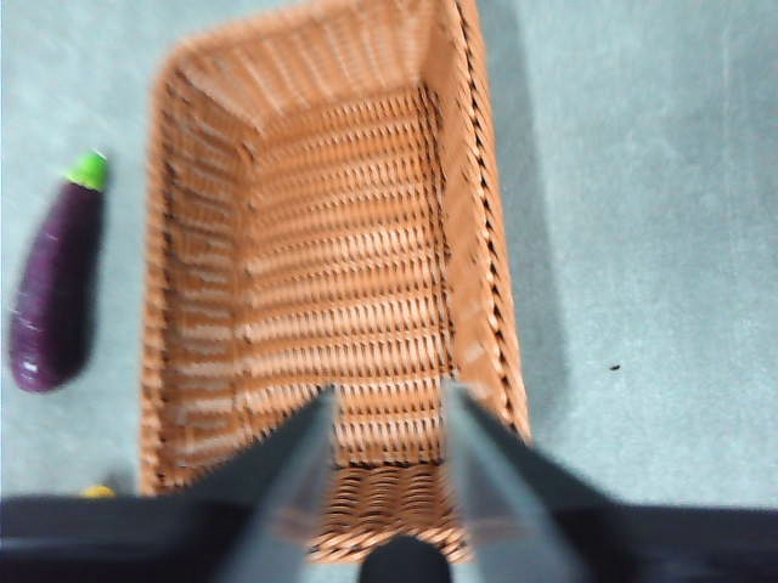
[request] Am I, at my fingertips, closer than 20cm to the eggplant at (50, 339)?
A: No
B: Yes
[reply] A
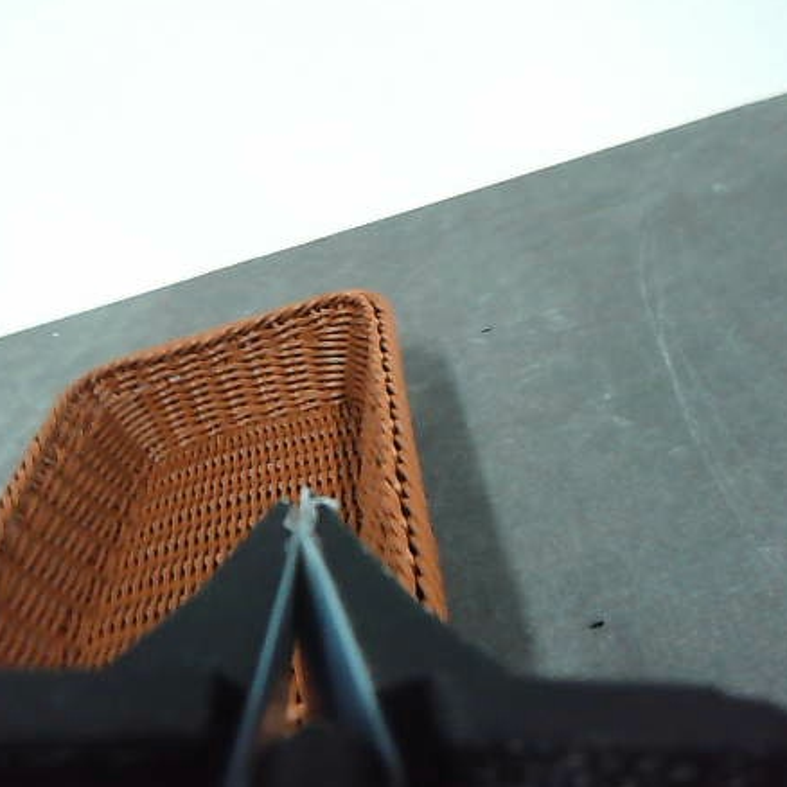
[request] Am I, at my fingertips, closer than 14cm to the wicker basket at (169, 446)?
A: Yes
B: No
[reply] B
